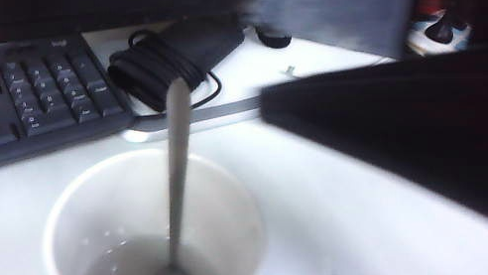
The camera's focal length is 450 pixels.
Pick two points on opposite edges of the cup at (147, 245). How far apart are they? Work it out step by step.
Actual size ≈ 8.1 cm
Edges: (48, 273), (260, 215)
Size in pixels = √((260 - 48)² + (273 - 215)²) = 220 px
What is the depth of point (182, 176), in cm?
19.7
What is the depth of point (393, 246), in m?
0.327
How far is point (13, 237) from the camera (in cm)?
29.9
